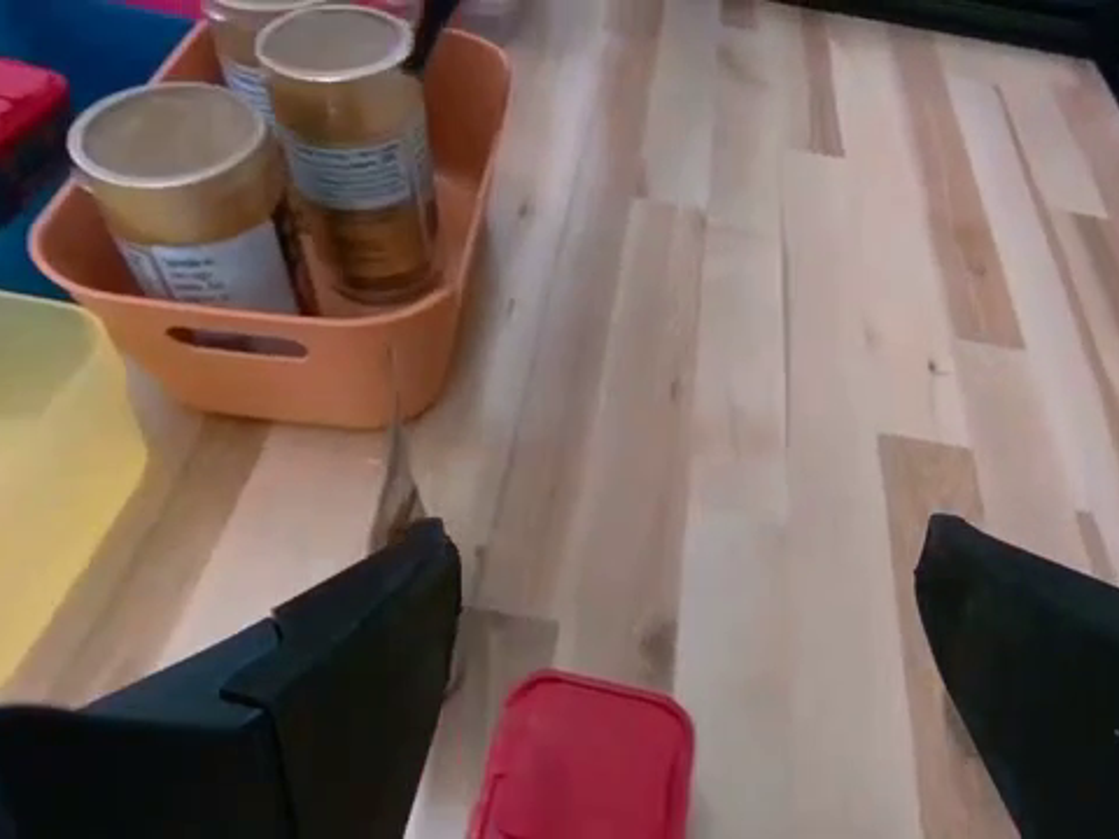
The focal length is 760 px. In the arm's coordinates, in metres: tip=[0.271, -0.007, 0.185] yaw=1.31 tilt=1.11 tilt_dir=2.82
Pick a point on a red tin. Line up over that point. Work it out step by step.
Red tin: at (583, 758)
Spot straight below the gripper: (616, 776)
Gap right in the image ≈ -0.008 m
Gap up in the image ≈ 0.003 m
Image right, in the arm's axes = (cos(yaw), sin(yaw)) = (cos(1.31), sin(1.31)) = (0.258, 0.966)
Image up, in the arm's axes = (-sin(yaw), cos(yaw)) = (-0.966, 0.258)
Move = gap right × image right + gap up × image up = -0.008 × (0.258, 0.966) + 0.003 × (-0.966, 0.258) = (-0.005, -0.007) m
Goal = tip + move = (0.271, -0.007) + (-0.005, -0.007) = (0.266, -0.014) m
Distance to move = √((-0.005)² + (-0.007)²) = 0.009 m
Lined up before the move (within 0.02 m)? 0.009 < 0.02, so yes
